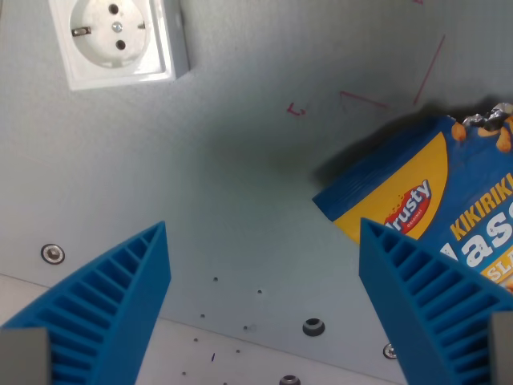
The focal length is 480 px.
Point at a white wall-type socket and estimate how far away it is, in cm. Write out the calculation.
Pixel: (115, 42)
Edges: (59, 45), (183, 32)
Size in the image = √((183 − 59)² + (45 − 32)²) = 125 px
Actual size ≈ 7.1 cm
Depth = focal length × actual size / size in the image = 480 × 7.1 / 125 = 27.3 cm
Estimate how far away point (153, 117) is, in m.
0.33
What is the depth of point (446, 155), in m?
0.30
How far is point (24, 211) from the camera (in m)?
0.36
